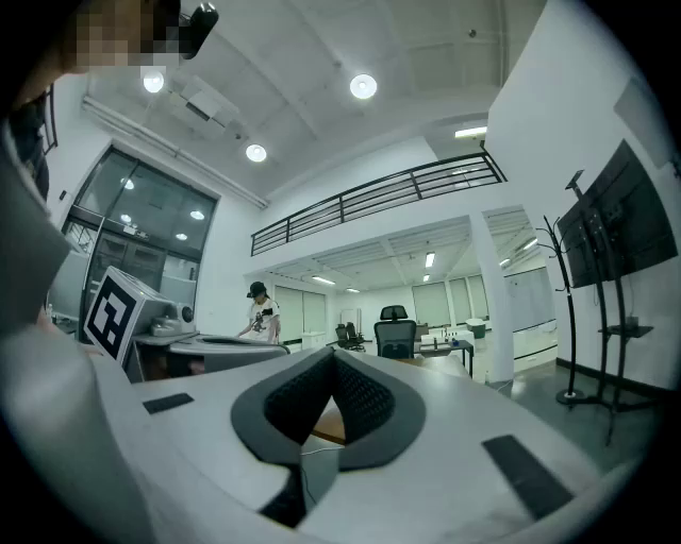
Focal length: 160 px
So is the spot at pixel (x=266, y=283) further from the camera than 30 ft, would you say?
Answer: no
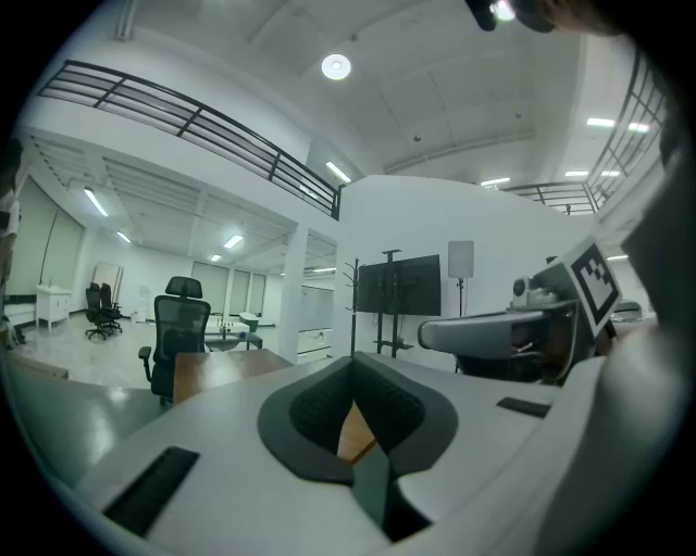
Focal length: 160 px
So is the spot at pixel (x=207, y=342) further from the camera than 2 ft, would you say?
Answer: yes
